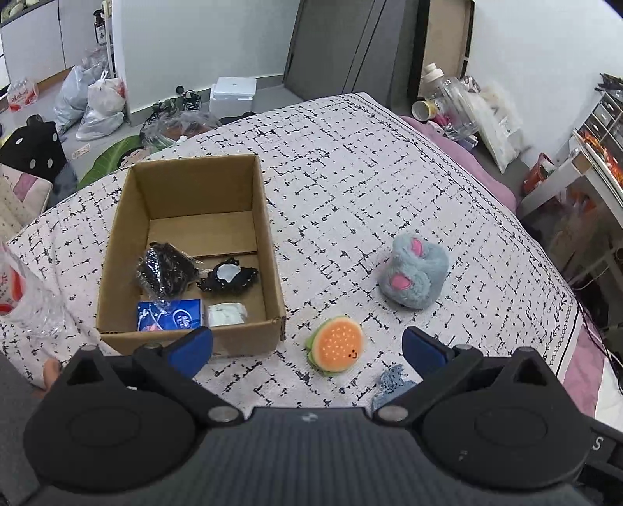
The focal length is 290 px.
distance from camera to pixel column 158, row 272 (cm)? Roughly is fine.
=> 27
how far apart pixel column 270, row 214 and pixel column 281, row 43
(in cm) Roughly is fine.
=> 143
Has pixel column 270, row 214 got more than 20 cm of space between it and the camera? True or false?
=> True
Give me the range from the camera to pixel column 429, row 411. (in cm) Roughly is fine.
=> 6
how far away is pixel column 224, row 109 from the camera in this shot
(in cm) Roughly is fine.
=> 115
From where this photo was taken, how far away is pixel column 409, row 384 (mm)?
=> 279
